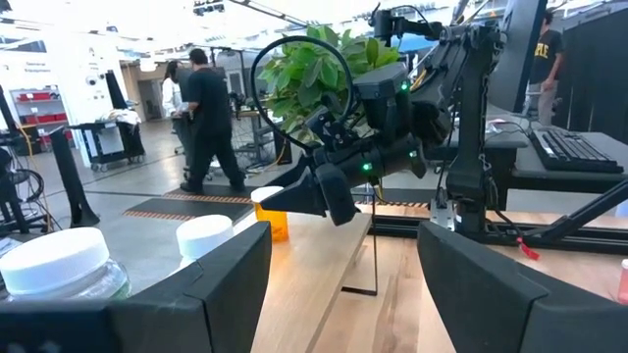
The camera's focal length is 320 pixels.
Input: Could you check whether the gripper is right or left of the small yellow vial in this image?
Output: Right.
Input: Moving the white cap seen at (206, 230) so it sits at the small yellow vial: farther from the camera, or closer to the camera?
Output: Farther.
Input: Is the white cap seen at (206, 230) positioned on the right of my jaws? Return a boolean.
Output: False
